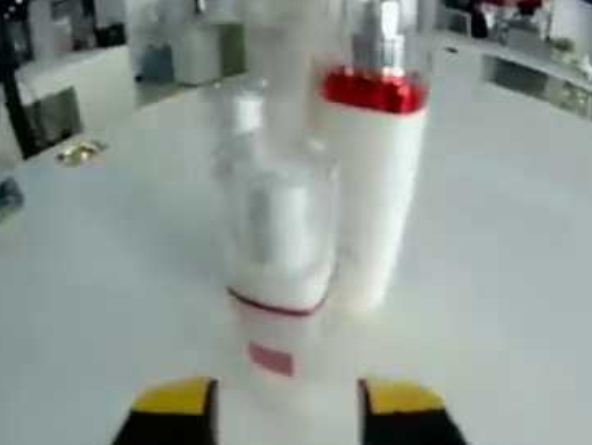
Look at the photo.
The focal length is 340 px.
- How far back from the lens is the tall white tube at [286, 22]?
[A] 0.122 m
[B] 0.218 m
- A
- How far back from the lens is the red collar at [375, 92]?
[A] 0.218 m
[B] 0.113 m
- B
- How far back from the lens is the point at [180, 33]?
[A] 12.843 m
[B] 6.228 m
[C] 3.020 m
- C
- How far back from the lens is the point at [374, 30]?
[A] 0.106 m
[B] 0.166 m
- A
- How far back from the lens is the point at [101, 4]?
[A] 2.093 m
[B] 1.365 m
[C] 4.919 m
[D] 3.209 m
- D
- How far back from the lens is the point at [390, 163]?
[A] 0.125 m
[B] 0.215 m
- A
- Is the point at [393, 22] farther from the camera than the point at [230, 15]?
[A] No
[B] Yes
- A
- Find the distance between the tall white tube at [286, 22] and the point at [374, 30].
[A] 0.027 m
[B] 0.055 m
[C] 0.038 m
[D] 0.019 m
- C
